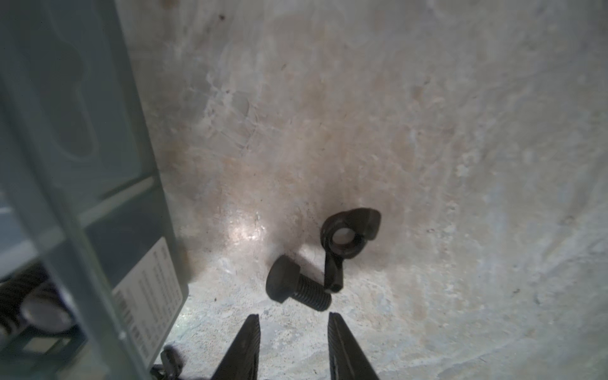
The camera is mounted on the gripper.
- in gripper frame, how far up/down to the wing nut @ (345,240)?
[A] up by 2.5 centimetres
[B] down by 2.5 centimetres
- [A]
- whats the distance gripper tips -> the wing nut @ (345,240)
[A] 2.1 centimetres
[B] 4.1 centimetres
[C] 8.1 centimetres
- [B]
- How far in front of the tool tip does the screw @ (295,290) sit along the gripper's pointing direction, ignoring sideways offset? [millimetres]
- 11 millimetres.
